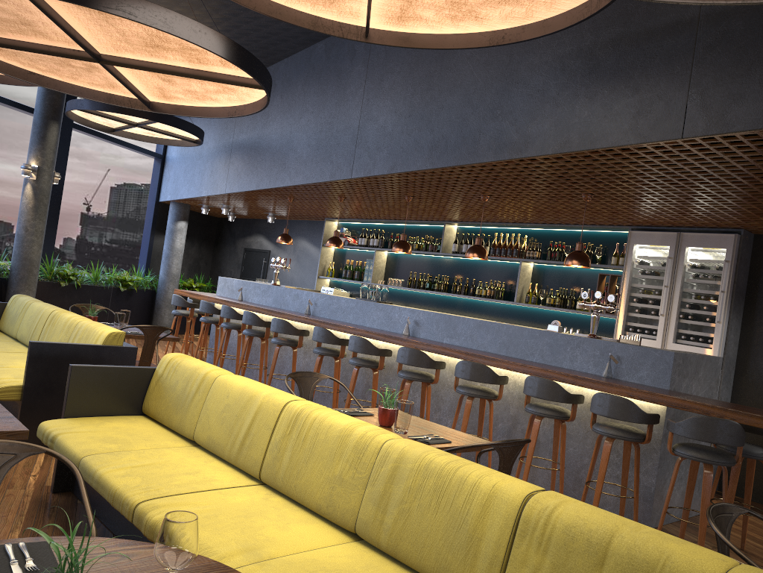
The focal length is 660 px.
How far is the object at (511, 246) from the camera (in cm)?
890.3
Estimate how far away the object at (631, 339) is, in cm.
559.9
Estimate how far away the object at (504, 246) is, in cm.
898.1
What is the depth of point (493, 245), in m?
9.077
